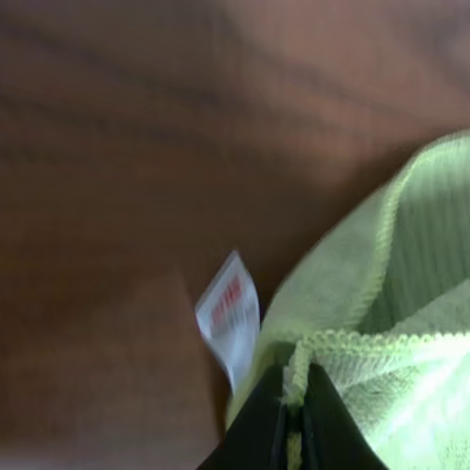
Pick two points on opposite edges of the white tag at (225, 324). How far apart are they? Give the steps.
Real span ≈ 1.9 cm
Opposite edges: (202, 332), (259, 313)
Apparent span = √((259 − 202)² + (332 − 313)²) = 60 px
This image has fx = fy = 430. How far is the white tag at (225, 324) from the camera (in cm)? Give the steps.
Distance = focal length × real span ÷ apparent span = 430 × 1.9 ÷ 60 = 13.6 cm
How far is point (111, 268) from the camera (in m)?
0.119
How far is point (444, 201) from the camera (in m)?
0.181
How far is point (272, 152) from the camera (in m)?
0.145
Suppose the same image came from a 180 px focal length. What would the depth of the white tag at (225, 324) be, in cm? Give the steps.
Distance = focal length × real span ÷ apparent span = 180 × 1.9 ÷ 60 = 5.7 cm
